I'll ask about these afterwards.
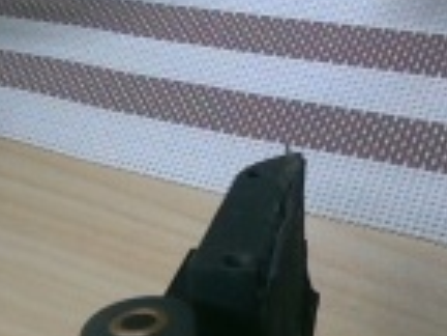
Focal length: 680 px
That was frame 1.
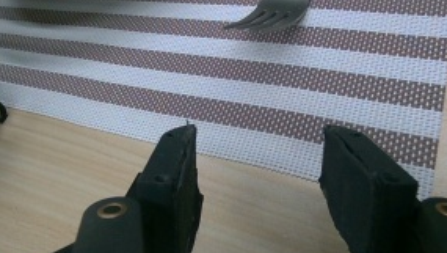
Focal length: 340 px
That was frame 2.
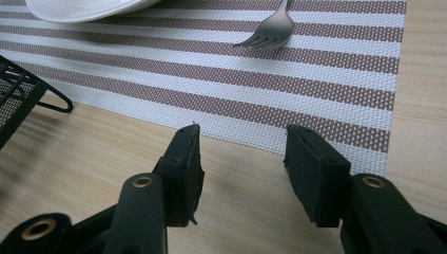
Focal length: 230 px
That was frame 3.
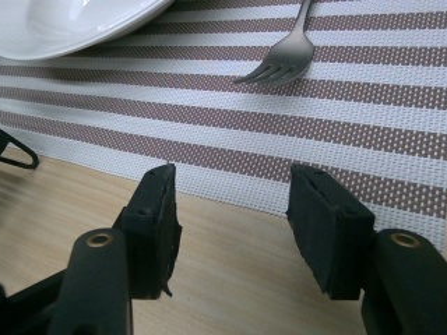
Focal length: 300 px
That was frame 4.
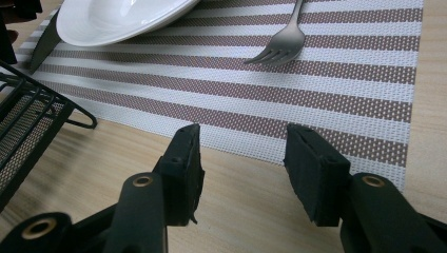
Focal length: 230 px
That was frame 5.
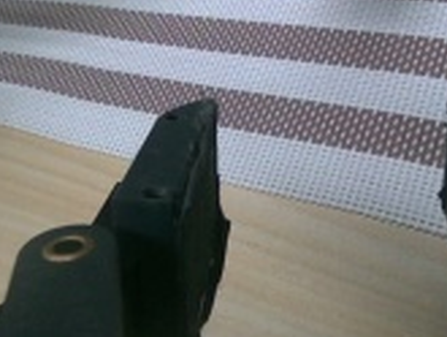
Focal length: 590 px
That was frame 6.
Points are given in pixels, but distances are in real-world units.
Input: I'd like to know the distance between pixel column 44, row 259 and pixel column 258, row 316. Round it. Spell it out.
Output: seven centimetres
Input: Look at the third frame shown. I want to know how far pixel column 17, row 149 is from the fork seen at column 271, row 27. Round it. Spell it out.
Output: twenty centimetres
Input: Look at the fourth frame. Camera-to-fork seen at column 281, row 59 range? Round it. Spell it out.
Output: sixteen centimetres
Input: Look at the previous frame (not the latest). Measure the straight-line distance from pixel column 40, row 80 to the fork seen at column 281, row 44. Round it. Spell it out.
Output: twenty-seven centimetres
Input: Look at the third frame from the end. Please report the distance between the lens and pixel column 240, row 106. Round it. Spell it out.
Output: sixteen centimetres
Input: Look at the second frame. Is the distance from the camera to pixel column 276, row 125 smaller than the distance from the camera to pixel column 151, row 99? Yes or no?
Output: yes
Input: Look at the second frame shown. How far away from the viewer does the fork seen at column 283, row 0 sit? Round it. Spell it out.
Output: sixteen centimetres
